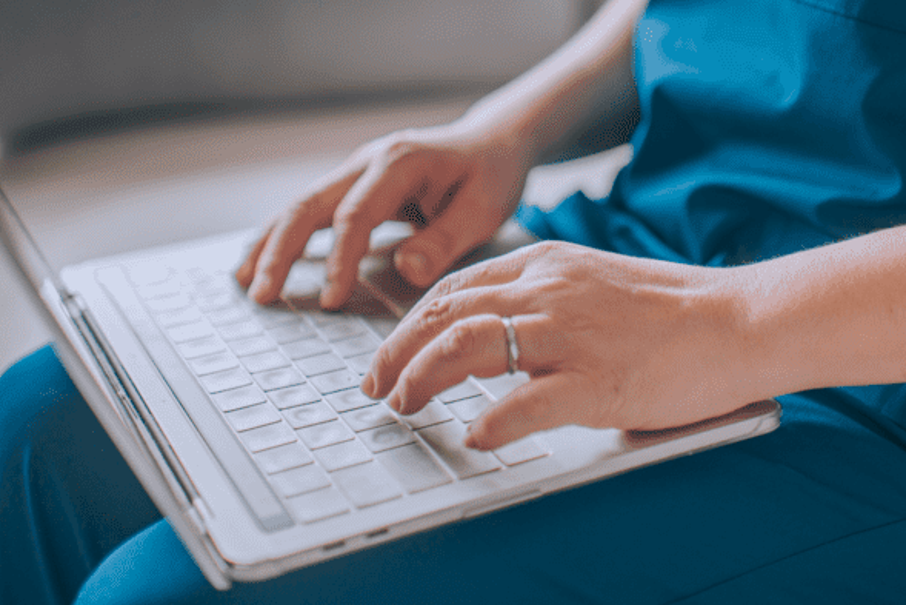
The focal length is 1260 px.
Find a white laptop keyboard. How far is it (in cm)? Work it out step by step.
Position in the image: (317, 396)
Opposite edges: (125, 273), (497, 471)
Size in the image = sqrt((497 - 125)^2 + (471 - 273)^2) = 421 px
True size ≈ 18.1 cm
Distance from the camera = focal length * true size / size in the image = 1260 * 18.1 / 421 = 54.2 cm
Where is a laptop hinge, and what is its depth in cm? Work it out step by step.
Position in the image: (136, 408)
Opposite edges: (66, 294), (202, 528)
Size in the image = sqrt((202 - 66)^2 + (528 - 294)^2) = 271 px
True size ≈ 11.6 cm
Distance from the camera = focal length * true size / size in the image = 1260 * 11.6 / 271 = 53.9 cm
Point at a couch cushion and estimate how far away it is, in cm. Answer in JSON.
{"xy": [231, 6], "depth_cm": 116.2}
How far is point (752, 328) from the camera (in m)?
0.513
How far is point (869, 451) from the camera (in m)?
0.550
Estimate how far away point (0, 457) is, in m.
0.617
